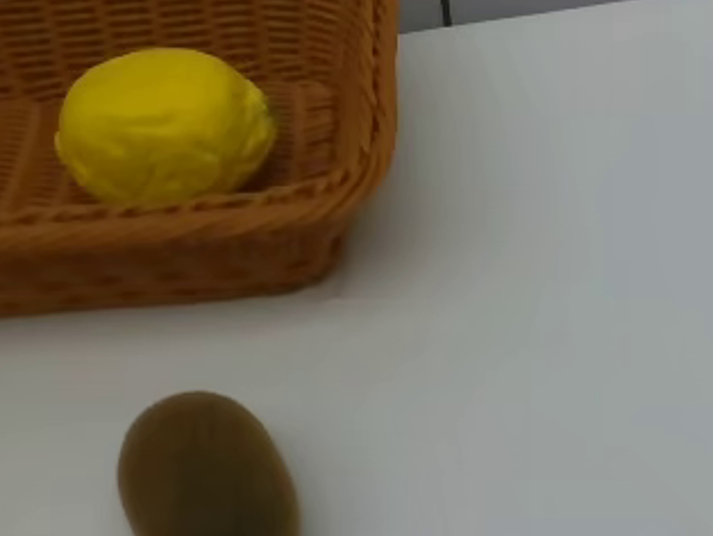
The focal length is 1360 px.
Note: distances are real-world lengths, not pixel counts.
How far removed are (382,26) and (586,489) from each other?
0.242 metres

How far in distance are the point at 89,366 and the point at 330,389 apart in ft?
0.322

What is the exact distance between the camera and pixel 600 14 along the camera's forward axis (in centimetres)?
70.1

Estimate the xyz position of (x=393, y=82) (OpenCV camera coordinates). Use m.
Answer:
(0.016, -0.077, 0.578)

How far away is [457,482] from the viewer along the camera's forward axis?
0.475m

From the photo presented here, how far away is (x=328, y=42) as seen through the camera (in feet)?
2.222

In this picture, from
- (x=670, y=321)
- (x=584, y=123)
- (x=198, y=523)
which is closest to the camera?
(x=198, y=523)

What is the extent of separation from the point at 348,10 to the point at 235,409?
0.880ft

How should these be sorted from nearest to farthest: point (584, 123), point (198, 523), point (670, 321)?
point (198, 523)
point (670, 321)
point (584, 123)

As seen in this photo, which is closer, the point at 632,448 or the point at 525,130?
the point at 632,448

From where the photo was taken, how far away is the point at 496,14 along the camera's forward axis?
0.747 m

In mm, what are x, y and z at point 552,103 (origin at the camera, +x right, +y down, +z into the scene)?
(93, -78, 648)

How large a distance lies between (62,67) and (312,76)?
0.120m

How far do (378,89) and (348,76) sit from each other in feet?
0.187

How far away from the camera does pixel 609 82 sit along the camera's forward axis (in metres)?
0.654

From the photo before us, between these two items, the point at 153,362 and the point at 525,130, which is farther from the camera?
the point at 525,130

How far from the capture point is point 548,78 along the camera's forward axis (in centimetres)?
66.4

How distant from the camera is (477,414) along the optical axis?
0.499 m

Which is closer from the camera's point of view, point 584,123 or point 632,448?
point 632,448

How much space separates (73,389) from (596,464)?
0.671 ft

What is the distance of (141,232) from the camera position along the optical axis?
50.6cm

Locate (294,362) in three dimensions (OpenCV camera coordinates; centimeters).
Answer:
(-2.4, 3.7, 53.4)

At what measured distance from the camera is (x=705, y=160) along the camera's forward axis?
60.0 centimetres
